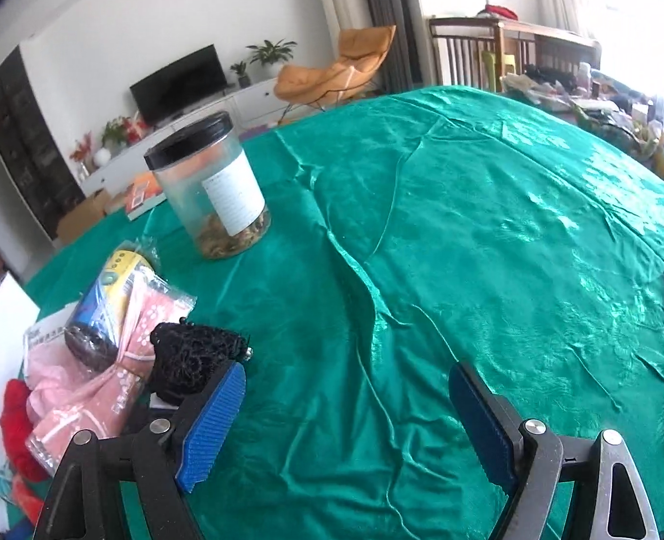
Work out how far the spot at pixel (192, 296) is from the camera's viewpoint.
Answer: 245mm or so.
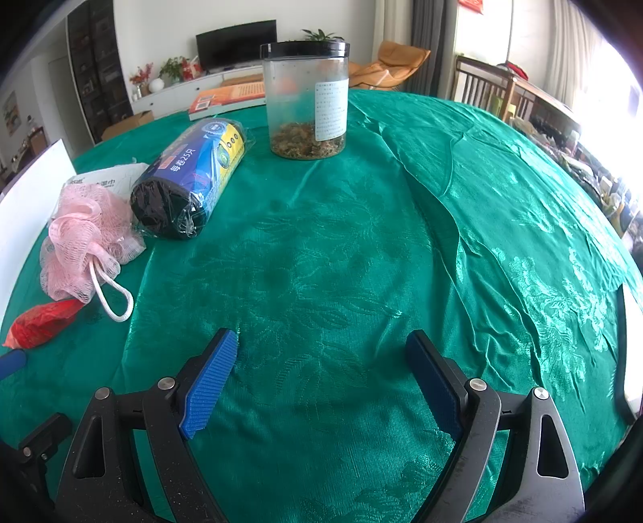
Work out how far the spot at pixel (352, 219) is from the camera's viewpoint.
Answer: 173mm or so.
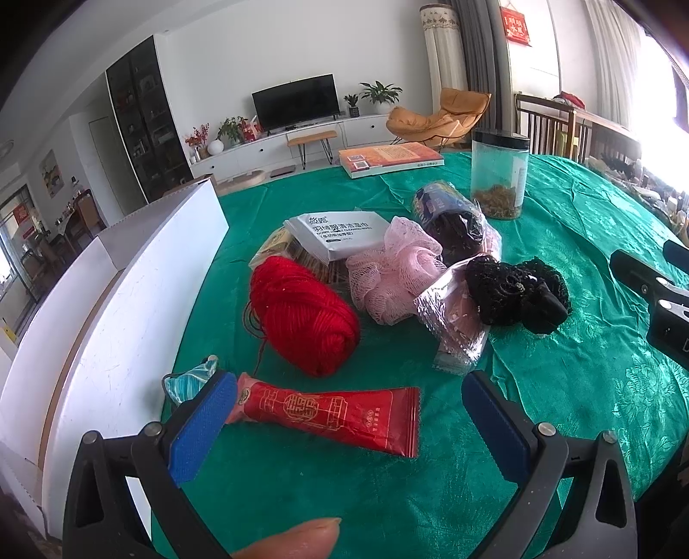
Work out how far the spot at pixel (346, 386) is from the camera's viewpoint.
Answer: 186mm or so.
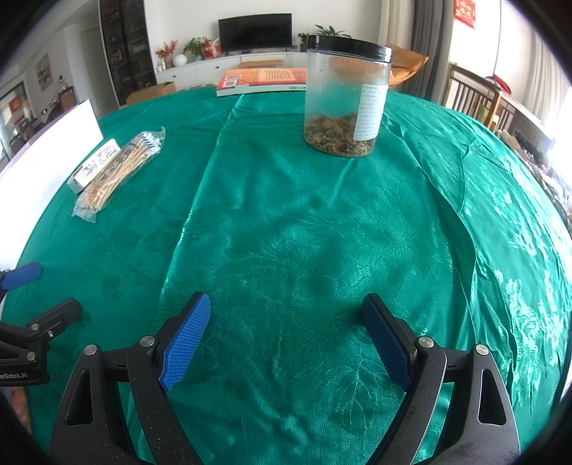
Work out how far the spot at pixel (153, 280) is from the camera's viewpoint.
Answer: 127mm or so.
